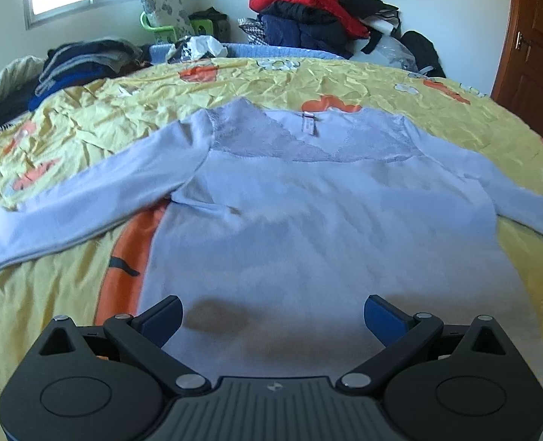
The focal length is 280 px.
The yellow quilt at column 62, row 293 lies at roughly 0.159 metres from the camera.
From the viewpoint of this photo, the spot at pixel column 263, row 222 is 0.208 metres away.
From the viewpoint of this photo, the spot at pixel column 449, row 40 is 1.353 metres away.
The range from the camera to the spot at pixel column 104, row 16 is 1.404 metres.
A straight line from the yellow quilt at column 62, row 293 to the spot at pixel column 386, row 204 would be 0.267 metres long.
The estimated depth of the spot at pixel column 275, row 190 from the camera is 0.234 metres.
